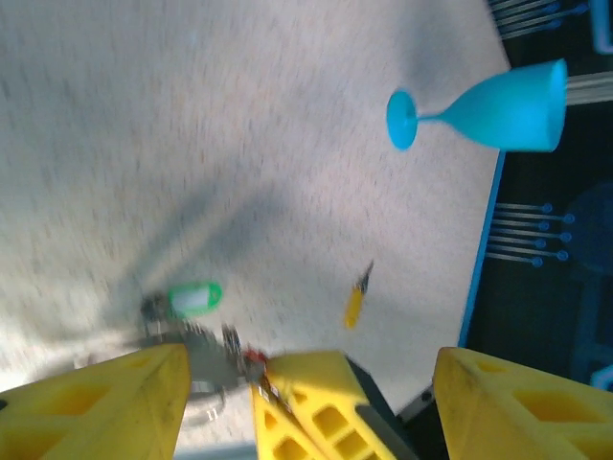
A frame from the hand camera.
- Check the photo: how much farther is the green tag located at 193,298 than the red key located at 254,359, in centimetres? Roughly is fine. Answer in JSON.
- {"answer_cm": 13}
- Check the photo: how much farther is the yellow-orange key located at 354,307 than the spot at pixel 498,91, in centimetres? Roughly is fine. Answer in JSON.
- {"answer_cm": 7}
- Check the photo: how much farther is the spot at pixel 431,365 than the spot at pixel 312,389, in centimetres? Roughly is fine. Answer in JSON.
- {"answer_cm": 47}
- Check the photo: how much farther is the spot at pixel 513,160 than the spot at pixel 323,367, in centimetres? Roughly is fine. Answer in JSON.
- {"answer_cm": 65}
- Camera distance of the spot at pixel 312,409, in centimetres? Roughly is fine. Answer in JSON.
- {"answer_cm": 14}
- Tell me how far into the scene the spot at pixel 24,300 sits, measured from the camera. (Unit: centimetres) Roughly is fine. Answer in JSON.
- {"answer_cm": 20}
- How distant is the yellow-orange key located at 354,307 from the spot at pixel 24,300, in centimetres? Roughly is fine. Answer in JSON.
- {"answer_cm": 31}
